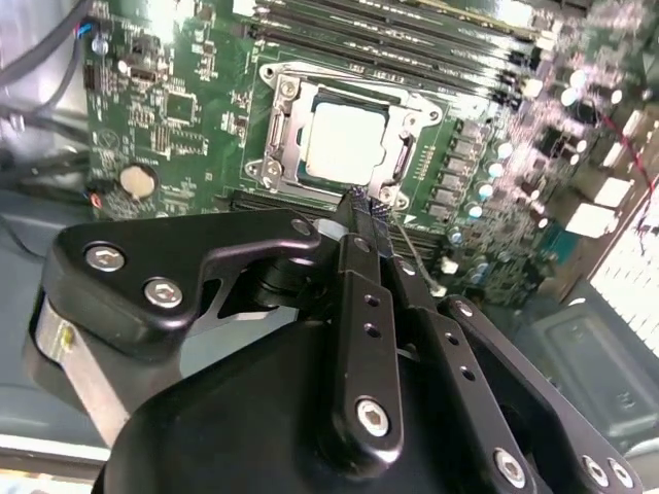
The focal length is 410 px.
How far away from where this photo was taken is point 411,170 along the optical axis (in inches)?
9.69

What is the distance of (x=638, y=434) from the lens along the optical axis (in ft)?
0.572

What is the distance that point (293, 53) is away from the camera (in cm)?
21.1

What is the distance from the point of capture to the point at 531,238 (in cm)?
27.0

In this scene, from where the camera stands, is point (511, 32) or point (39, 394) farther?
point (511, 32)

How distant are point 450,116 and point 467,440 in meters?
0.199

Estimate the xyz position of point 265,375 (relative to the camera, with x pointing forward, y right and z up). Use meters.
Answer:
(0.070, -0.011, -0.022)

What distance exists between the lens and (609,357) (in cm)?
20.6

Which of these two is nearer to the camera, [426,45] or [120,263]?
[120,263]

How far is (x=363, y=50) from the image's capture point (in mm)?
210

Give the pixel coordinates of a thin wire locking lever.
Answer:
[417, 255]

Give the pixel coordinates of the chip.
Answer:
[345, 142]

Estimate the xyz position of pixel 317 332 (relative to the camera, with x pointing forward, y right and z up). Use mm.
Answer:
(85, -2, -18)

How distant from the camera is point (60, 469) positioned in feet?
0.480

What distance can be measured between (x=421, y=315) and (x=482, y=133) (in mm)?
172

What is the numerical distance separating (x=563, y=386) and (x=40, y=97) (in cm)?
33.4

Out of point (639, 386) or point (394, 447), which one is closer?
point (394, 447)

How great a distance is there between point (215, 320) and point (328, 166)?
0.155 meters

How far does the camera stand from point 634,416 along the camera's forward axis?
7.08 inches
